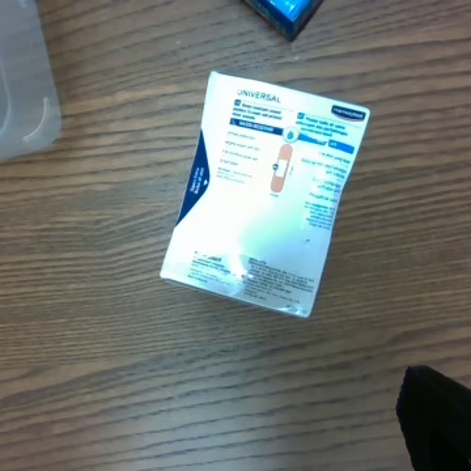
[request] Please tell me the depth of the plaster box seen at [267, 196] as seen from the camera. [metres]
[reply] Somewhere near 0.209 m.
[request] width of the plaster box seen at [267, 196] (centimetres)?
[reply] 7.3 cm or so.
